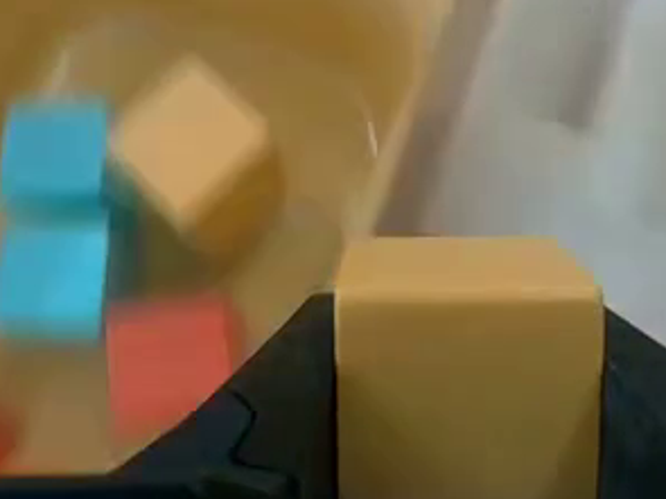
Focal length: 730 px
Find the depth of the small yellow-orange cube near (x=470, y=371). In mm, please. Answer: 82mm from the camera.
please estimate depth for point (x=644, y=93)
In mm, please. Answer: Roughly 227mm.
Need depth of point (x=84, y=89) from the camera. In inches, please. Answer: Estimated at 9.5in.
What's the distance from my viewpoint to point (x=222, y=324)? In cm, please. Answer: Looks like 18.5cm.
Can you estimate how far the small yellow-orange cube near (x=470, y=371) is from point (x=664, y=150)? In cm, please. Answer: About 17.2cm apart.
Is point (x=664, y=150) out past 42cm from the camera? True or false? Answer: false
